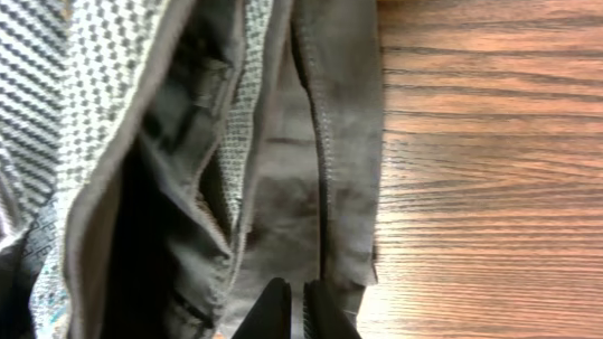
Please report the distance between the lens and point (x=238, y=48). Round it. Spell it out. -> ten centimetres
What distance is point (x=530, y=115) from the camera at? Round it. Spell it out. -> twelve centimetres
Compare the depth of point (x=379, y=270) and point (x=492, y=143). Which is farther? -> point (x=379, y=270)
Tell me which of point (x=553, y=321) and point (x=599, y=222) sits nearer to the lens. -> point (x=599, y=222)
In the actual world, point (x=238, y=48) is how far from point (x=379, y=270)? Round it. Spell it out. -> twelve centimetres
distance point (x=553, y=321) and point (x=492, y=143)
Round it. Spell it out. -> eleven centimetres
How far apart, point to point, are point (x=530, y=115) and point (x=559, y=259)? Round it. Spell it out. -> seven centimetres
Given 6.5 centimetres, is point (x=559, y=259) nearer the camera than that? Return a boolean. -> false
